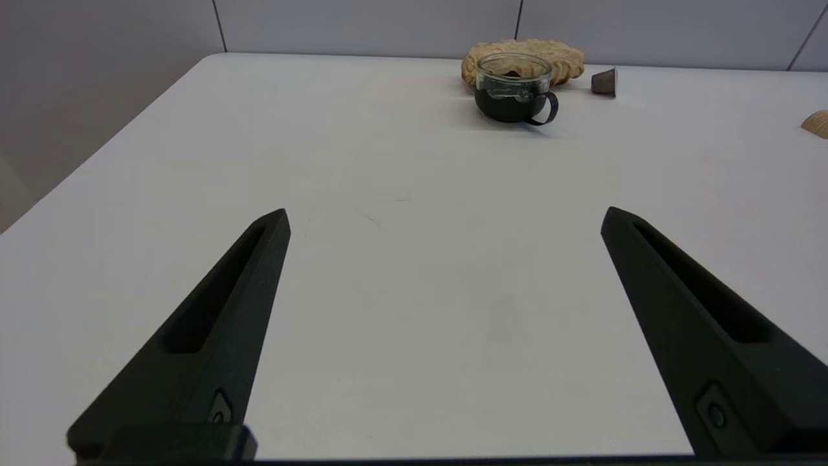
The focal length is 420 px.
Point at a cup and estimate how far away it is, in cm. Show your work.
Pixel: (513, 94)
Endpoints: (476, 85), (548, 90)
Span in pixels = √((548 - 476)² + (90 - 85)²) = 72 px
Real span ≈ 7.2 cm
Depth = focal length · real span / span in pixels = 420 · 7.2 / 72 = 42.0 cm
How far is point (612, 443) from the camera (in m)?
0.192
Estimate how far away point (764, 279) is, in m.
0.275
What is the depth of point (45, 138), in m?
0.673
